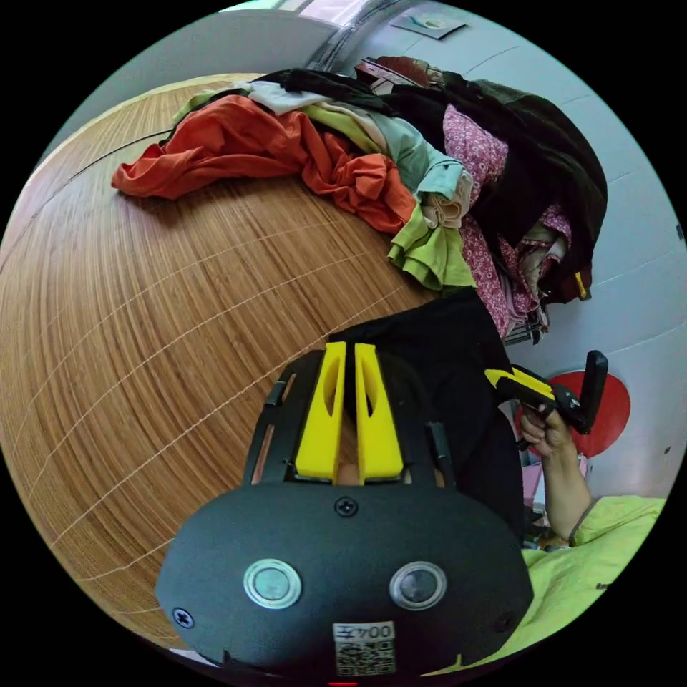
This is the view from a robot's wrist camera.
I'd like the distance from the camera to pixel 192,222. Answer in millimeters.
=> 165 millimeters
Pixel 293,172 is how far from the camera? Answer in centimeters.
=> 23.4 centimeters
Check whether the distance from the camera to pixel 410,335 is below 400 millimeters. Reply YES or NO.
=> YES
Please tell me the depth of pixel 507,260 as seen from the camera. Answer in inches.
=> 16.5 inches
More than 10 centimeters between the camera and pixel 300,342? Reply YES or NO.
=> YES
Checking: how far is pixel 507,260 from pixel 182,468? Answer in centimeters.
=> 74.3 centimeters
